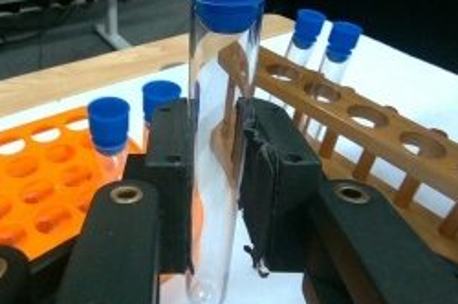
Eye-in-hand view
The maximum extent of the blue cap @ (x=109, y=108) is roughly 22mm.
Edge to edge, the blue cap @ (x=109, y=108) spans 14mm.
